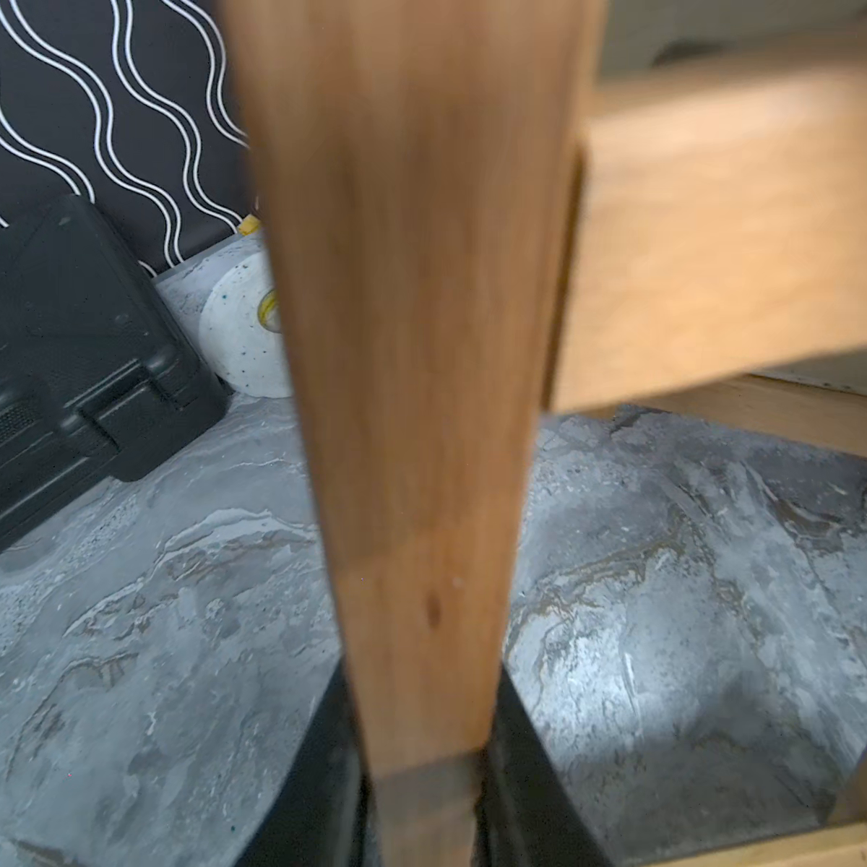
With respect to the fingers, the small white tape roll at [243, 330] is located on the left.
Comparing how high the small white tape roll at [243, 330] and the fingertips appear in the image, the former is higher.
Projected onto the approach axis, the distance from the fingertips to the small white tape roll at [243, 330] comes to 239 millimeters.
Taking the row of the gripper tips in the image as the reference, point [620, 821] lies below it.
